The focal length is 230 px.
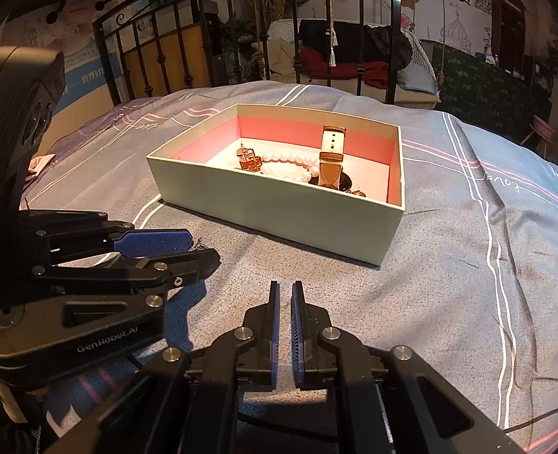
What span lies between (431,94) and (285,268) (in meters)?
1.435

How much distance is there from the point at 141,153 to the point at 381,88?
124.9 centimetres

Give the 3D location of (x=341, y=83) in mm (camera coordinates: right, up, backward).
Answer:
(340, 790, -1070)

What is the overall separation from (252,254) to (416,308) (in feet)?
0.358

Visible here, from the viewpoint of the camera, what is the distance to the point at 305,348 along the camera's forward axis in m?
0.073

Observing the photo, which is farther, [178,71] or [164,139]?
[178,71]

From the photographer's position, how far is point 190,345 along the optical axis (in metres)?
0.109

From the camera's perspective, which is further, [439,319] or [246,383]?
[439,319]

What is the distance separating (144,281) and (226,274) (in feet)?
0.206

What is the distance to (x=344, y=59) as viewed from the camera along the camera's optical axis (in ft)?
3.534

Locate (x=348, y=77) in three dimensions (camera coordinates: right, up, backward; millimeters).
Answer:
(381, 829, -1060)

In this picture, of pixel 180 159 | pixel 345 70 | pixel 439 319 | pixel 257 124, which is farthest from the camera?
pixel 345 70

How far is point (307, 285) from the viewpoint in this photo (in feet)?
0.445

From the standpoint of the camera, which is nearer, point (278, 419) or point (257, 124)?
point (278, 419)

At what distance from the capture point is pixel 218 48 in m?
1.109

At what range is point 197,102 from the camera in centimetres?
41.3

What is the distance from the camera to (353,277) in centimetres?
13.7

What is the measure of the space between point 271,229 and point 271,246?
0.039ft

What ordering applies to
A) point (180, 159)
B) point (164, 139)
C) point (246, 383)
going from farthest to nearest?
point (164, 139)
point (180, 159)
point (246, 383)

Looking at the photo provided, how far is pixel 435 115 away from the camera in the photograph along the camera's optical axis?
332 mm

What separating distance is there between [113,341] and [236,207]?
0.120 meters

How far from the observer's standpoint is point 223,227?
17.3cm

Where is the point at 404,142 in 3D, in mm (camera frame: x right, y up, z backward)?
(165, 113, -263)
